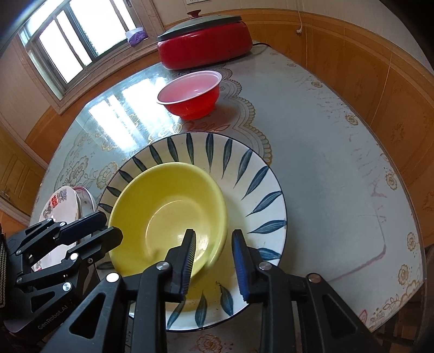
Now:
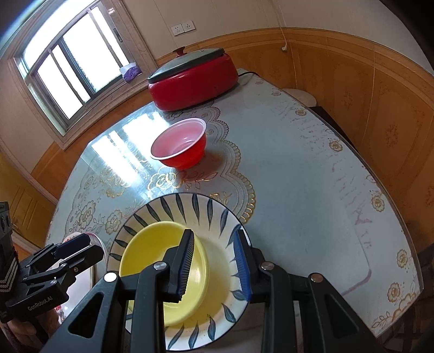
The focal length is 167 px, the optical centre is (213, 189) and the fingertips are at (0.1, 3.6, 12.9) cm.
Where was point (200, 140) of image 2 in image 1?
[213, 90]
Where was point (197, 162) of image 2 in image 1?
[206, 114]
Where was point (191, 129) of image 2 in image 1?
[203, 80]
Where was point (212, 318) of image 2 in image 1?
[223, 286]
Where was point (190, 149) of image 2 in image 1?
[202, 97]
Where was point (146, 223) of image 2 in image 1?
[145, 168]
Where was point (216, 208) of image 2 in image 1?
[237, 150]
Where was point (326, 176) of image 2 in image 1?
[343, 144]
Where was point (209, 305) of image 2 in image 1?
[219, 269]
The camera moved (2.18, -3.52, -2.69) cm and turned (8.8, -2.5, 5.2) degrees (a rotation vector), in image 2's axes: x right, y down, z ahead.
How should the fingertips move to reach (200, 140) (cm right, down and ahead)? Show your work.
In image 1: (213, 90)
Lens distortion: too large to triangulate
Depth by eye: about 26.8 cm
Right of the camera: about -2.1 cm
Down from the camera: about -8.1 cm
From the fingertips = (right, down, depth) - fingertips = (-2.1, -8.1, 26.8) - (0.1, 3.6, 12.9) = (-2.2, -11.7, 13.9) cm
Would closing now pinch that exact spot? no
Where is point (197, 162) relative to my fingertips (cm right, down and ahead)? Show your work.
In image 1: (206, 114)
Lens distortion: too large to triangulate
Depth by eye: about 30.7 cm
Right of the camera = (x - centre x) * depth / focal length = (197 - 213) * 30.7 / 167 = -2.9 cm
Down from the camera = (y - centre y) * depth / focal length = (162 - 189) * 30.7 / 167 = -5.0 cm
From the fingertips = (right, down, depth) - fingertips = (-2.9, -5.0, 30.7) - (0.1, 3.6, 12.9) = (-3.0, -8.6, 17.8) cm
Would closing now pinch that exact spot? no
